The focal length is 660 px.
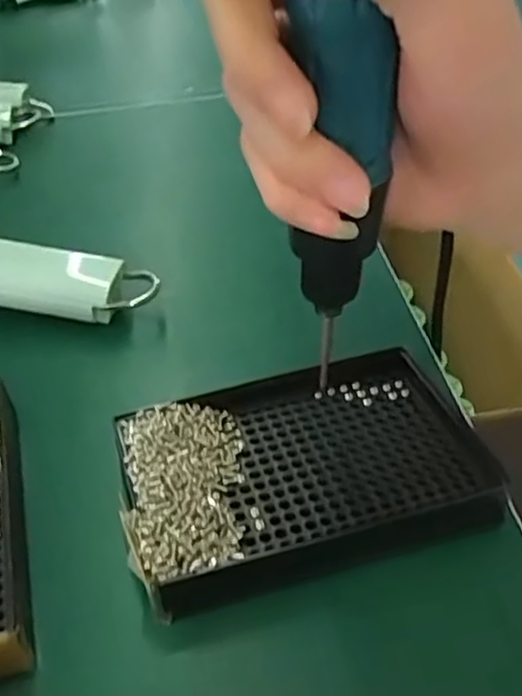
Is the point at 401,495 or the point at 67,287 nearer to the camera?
the point at 401,495

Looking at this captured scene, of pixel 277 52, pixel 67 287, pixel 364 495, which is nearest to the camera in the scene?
pixel 277 52

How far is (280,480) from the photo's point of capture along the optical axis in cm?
26.3

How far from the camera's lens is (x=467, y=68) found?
0.612 feet

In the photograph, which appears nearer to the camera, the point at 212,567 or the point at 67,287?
the point at 212,567

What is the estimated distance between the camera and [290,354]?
380 mm

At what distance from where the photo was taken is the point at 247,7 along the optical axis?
18.7cm

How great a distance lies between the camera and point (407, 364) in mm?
311

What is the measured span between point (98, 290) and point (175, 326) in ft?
0.166

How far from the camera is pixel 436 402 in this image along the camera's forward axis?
30.0cm

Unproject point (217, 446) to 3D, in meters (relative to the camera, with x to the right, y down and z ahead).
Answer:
(-0.018, 0.042, 0.272)

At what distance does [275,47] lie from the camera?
0.621 ft

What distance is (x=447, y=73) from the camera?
0.608 ft

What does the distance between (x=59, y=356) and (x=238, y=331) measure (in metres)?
0.104

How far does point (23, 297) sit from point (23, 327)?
17mm

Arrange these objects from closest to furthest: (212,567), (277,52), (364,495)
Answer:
1. (277,52)
2. (212,567)
3. (364,495)

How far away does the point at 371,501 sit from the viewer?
0.255m

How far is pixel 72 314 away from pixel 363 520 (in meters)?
0.204

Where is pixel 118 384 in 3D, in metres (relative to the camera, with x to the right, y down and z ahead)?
(-0.080, 0.021, 0.361)

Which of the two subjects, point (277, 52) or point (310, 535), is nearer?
point (277, 52)

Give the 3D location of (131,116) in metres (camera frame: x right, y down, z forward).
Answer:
(-0.119, -0.205, 0.622)

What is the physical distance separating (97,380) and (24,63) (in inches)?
26.72
